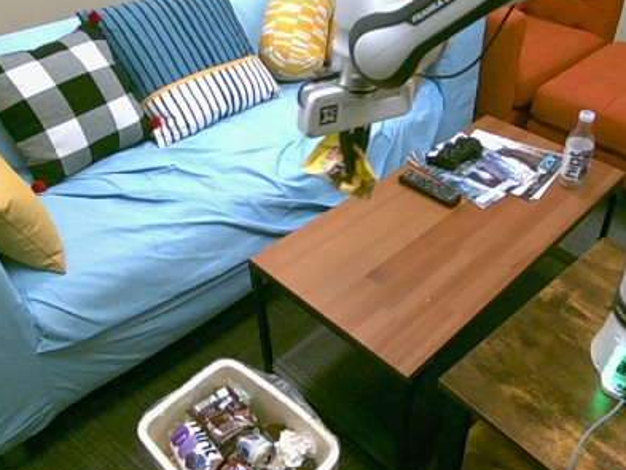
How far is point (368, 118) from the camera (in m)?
1.007
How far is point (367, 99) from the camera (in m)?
0.988
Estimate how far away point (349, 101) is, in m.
0.969
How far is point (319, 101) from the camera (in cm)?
93.1
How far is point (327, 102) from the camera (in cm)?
94.2
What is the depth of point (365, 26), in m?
0.790
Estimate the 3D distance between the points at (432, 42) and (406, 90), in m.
0.258
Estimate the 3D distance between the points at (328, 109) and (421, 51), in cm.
22.4
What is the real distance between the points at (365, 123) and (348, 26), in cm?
17.5
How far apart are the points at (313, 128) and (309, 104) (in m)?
0.040
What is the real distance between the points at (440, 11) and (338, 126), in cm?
29.2
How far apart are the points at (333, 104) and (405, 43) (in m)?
0.212
